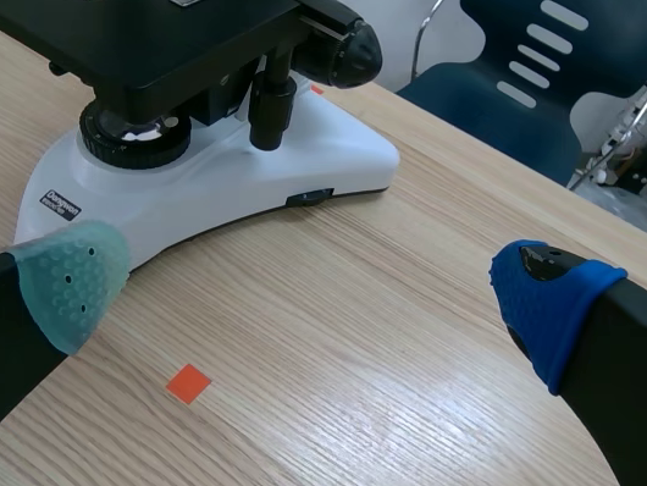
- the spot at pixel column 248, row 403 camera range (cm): 29.2
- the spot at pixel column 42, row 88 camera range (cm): 42.2
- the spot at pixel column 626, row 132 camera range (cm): 145.0
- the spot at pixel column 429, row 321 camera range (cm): 35.6
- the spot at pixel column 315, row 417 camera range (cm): 29.5
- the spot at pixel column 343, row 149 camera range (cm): 38.2
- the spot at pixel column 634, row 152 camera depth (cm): 163.0
